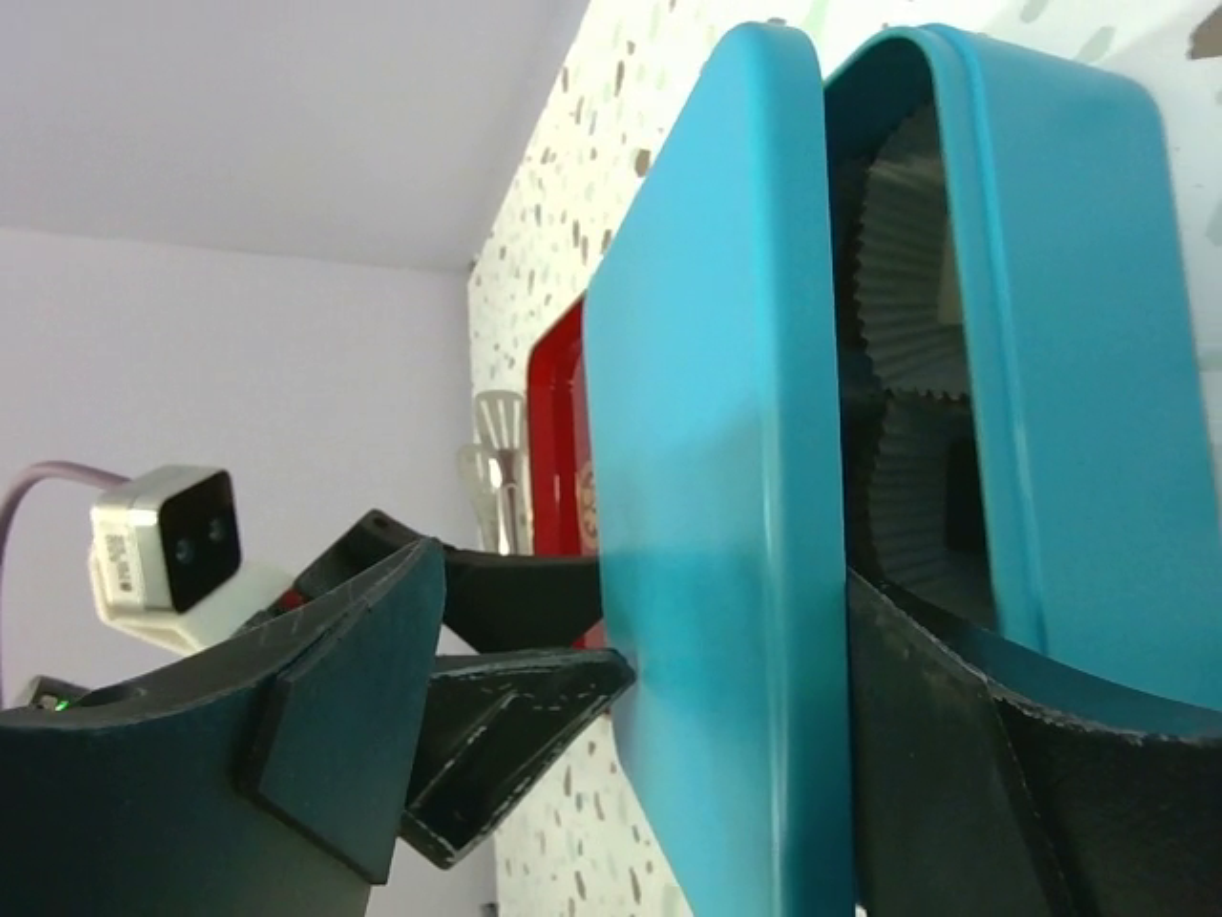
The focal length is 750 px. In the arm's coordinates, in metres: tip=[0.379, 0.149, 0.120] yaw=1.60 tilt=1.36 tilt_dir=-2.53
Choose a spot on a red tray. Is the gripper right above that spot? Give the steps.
Red tray: pixel (558, 421)
Spot straight below the gripper: (916, 555)
Offset right in the image ≈ -0.377 m
Offset up in the image ≈ 0.084 m
Image right, in the arm's axes = (cos(yaw), sin(yaw)) = (cos(1.60), sin(1.60)) = (-0.029, 1.000)
Image up, in the arm's axes = (-sin(yaw), cos(yaw)) = (-1.000, -0.029)
Move = offset right × image right + offset up × image up = -0.377 × (-0.029, 1.000) + 0.084 × (-1.000, -0.029) = (-0.073, -0.379) m
Target = tip + move = (0.379, 0.149) + (-0.073, -0.379) = (0.306, -0.230) m
Length of the move = √((-0.073)² + (-0.379)²) = 0.386 m
Lined up (within 0.02 m)? 0.386 ≥ 0.02, so no
